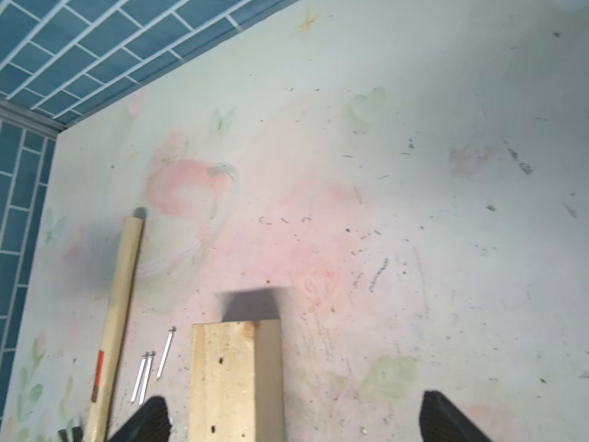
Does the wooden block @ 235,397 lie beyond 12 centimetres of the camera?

Yes.

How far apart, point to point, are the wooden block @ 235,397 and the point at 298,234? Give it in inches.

About 5.8 inches.

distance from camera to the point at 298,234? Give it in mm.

About 309 millimetres.

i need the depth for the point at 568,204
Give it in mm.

About 204 millimetres.

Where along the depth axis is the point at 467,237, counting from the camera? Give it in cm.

About 23.0 centimetres.

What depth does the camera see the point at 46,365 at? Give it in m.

About 0.536 metres.

